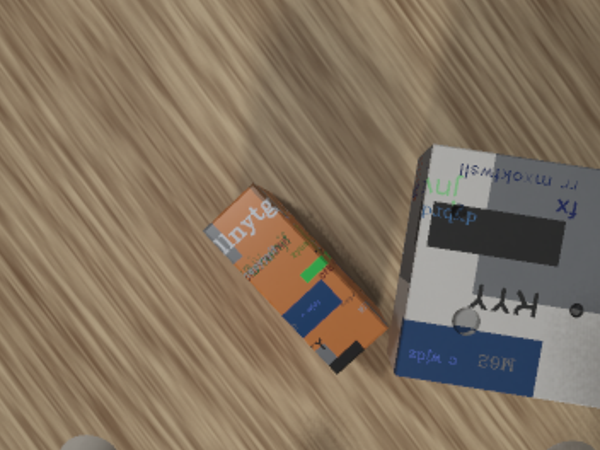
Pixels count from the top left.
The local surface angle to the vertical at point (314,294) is 90 deg.
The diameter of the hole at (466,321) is 1 centimeter.
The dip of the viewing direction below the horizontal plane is 86 deg.
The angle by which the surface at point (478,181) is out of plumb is 90 deg.
